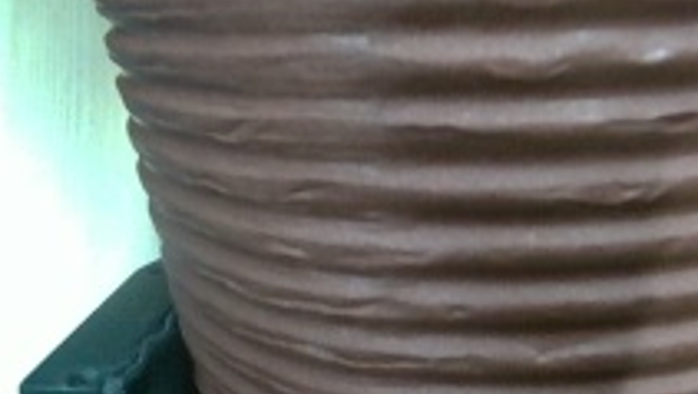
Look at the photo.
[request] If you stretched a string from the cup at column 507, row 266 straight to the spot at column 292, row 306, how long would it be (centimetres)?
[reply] 1.7 cm
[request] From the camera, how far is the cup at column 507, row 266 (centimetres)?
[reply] 4.7 cm
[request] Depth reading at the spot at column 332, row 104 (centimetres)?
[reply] 4.7 cm
